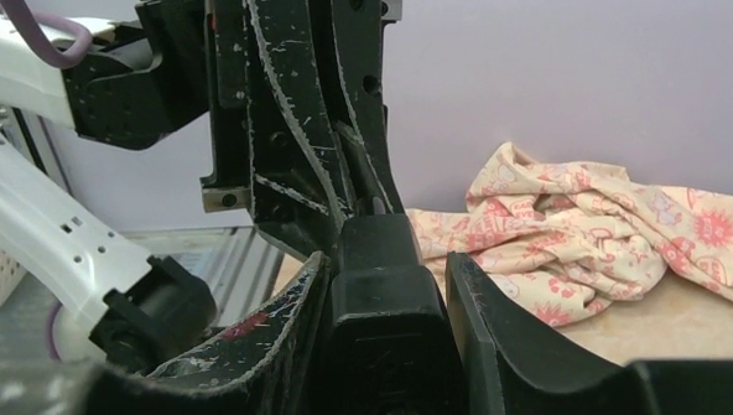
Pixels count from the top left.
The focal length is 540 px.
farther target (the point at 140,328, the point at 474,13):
The point at 474,13.
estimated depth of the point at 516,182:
0.665 m.
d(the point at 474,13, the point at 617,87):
0.209 m.
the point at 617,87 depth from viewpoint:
0.651 m.
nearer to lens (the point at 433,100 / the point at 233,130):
The point at 233,130.
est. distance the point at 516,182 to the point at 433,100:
0.148 m.
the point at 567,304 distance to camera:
0.534 m.
